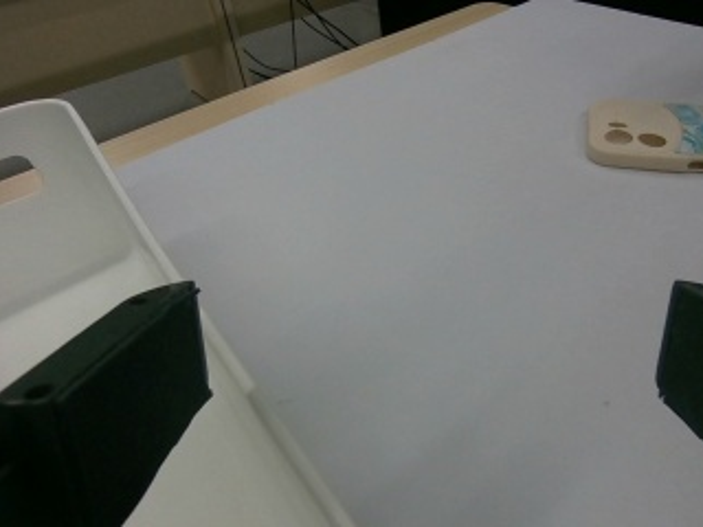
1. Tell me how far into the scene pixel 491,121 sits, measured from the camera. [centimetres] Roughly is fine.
37 centimetres.
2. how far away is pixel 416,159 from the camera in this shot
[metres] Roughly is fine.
0.34 metres.
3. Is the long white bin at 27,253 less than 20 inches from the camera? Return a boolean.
True
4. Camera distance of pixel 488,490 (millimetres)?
174 millimetres.
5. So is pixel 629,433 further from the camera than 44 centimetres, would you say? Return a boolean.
False
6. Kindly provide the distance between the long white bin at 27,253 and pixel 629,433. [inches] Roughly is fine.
12 inches.
